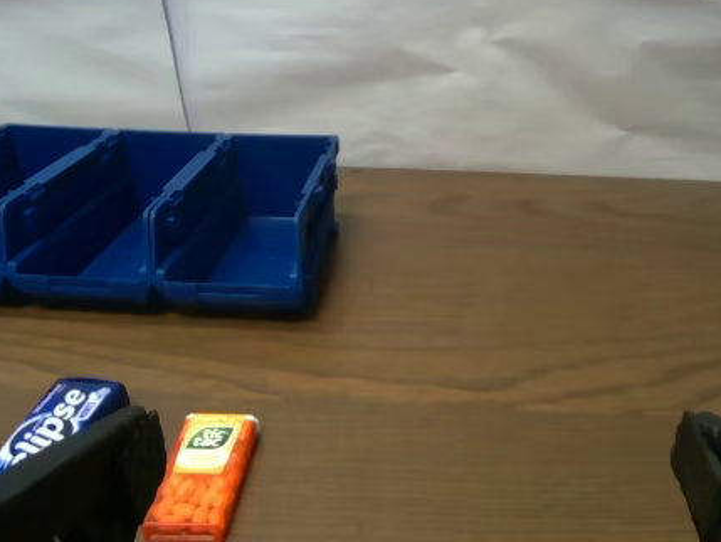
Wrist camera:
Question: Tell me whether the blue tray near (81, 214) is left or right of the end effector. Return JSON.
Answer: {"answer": "left"}

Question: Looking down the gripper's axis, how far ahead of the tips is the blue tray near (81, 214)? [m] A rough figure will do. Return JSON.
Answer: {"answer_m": 0.30}

